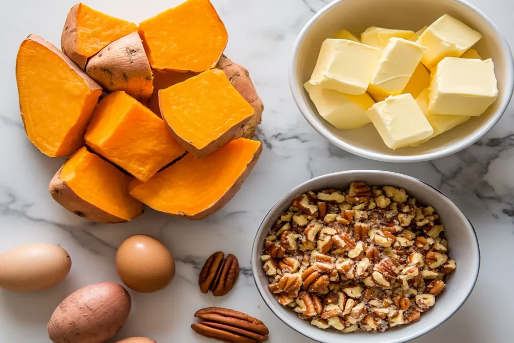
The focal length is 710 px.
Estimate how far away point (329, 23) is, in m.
0.479
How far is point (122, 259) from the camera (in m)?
0.479
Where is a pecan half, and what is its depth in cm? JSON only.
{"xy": [219, 274], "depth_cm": 49.9}
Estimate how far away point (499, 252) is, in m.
0.505
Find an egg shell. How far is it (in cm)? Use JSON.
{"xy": [144, 263], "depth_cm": 47.3}
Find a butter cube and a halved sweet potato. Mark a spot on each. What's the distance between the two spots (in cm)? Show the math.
Butter cube: pixel (345, 66), depth ~ 46.1 cm
Halved sweet potato: pixel (200, 181), depth ~ 47.2 cm
Difference in the image plane ~ 12.2 cm
Depth difference = 47.2 - 46.1 = 1.1 cm
Distance = sqrt(difference in the image plane**2 + depth difference**2) = sqrt(12.2**2 + 1.1**2) = 12.2 cm
